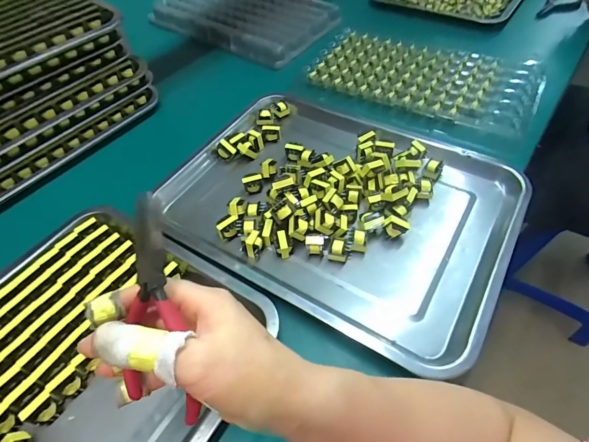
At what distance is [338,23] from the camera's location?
71.5 cm

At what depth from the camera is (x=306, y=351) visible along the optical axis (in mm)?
354

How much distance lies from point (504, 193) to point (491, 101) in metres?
0.18

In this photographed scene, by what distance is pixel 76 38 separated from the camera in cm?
45.2

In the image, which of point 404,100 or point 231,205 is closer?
point 231,205

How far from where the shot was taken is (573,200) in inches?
32.82

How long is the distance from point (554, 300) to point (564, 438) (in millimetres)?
905

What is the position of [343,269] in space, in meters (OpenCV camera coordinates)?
(0.052, 0.052, 0.384)

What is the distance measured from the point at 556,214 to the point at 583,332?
0.37 m

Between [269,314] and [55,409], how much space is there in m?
0.19

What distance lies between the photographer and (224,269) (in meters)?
0.37

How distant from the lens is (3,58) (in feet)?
1.37

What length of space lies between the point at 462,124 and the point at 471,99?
5.8 centimetres

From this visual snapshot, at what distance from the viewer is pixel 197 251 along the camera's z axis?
385 mm

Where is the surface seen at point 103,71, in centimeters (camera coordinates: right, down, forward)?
(-27.1, -21.2, 51.2)

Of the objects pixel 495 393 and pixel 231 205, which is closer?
pixel 231 205

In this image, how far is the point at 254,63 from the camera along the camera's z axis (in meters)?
0.66

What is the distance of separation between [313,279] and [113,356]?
9.36 inches

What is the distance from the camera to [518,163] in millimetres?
456

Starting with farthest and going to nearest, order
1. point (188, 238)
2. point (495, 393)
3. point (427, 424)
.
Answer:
1. point (495, 393)
2. point (188, 238)
3. point (427, 424)

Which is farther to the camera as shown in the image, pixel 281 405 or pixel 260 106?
pixel 260 106

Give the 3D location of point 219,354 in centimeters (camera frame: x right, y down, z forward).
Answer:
(-3.7, 6.7, 18.1)

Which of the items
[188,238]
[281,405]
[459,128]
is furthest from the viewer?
[459,128]
